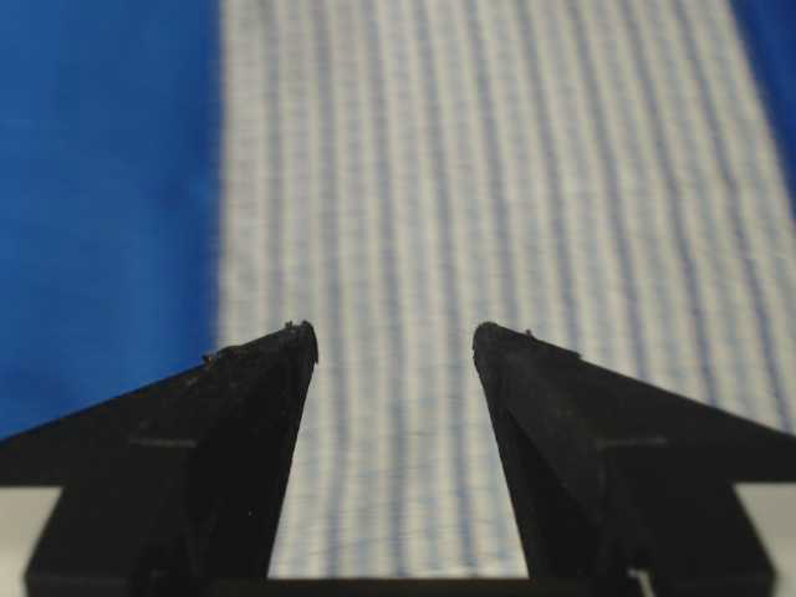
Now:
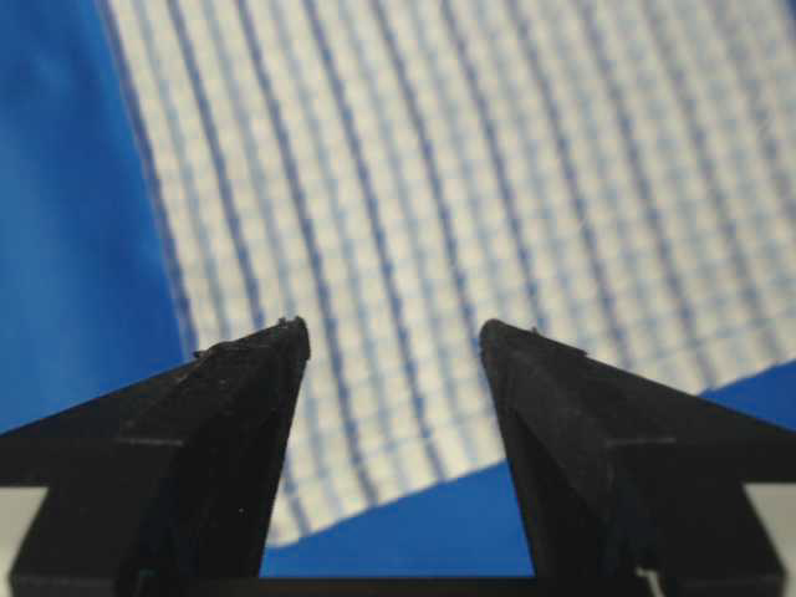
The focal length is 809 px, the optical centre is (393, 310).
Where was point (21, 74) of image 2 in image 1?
[191, 182]
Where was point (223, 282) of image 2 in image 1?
[315, 384]
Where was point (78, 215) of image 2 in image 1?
[208, 304]
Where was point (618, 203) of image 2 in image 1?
[687, 382]
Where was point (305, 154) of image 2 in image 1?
[409, 288]
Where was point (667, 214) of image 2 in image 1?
[732, 401]
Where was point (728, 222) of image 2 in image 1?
[791, 419]
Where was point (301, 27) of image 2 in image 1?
[428, 183]
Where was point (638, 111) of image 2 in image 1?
[718, 303]
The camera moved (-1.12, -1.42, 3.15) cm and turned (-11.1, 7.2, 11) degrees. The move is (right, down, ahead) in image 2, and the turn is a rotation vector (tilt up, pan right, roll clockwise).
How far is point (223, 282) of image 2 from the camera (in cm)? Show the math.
Match in image 1: (315, 384)
Lens distortion: small
With the camera's turn undone = (315, 384) rotated by (11.1, -7.2, -11) degrees = (212, 251)
Disparity in y = 251 - 282 = -31 px
Pixels from centre = 251 - 310 = -59 px
Depth = (focal length × move down - pixels from centre × move ahead) / disparity = (809 × (-1.42) - (-59) × 3.15) / (-31) = (-1148.78 - (-185.85)) / (-31) = -962.93 / (-31) = 31.1 cm
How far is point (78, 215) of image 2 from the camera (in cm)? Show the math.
Match in image 1: (208, 304)
Lens distortion: small
With the camera's turn undone = (208, 304) rotated by (11.1, -7.2, -11) degrees = (80, 191)
Disparity in y = 191 - 215 = -24 px
Pixels from centre = 191 - 310 = -119 px
Depth = (focal length × move down - pixels from centre × move ahead) / disparity = (809 × (-1.42) - (-119) × 3.15) / (-24) = (-1148.78 - (-374.85)) / (-24) = -773.93 / (-24) = 32.2 cm
